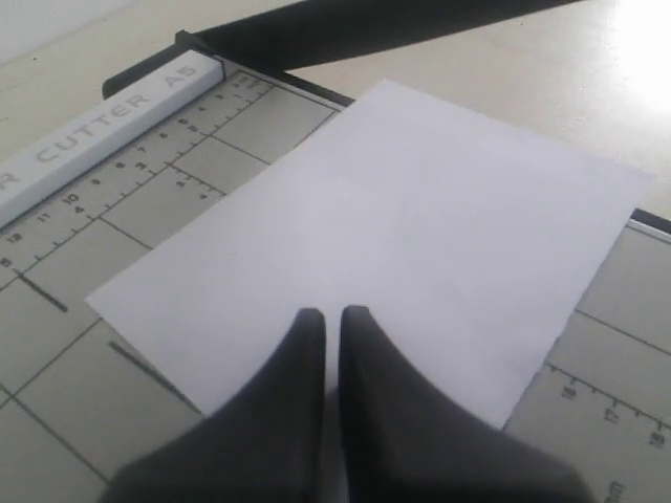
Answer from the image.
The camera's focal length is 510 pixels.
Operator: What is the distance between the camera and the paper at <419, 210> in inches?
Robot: 6.8 in.
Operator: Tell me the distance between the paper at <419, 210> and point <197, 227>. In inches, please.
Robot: 2.9 in.
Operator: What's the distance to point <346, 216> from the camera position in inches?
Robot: 6.8 in.
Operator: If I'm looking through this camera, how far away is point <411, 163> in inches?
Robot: 7.5 in.
